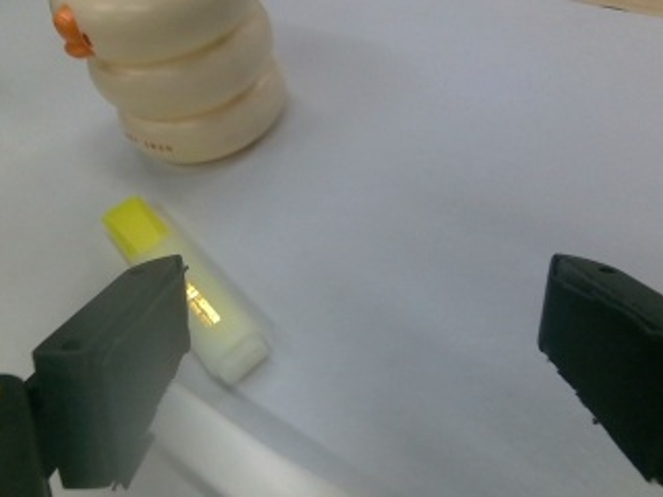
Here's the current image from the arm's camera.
point (x=96, y=98) or point (x=255, y=65) farther away	Point (x=96, y=98)
depth to the highlighter near (x=214, y=305)	0.186m
depth reading for the pot near (x=177, y=71)	0.213m
camera-to-point (x=133, y=440) distance	0.072m
depth to point (x=620, y=228)	0.198m
point (x=270, y=450) vs point (x=535, y=280) closest	Point (x=270, y=450)
the pot near (x=177, y=71) / the highlighter near (x=214, y=305) distance	0.114m
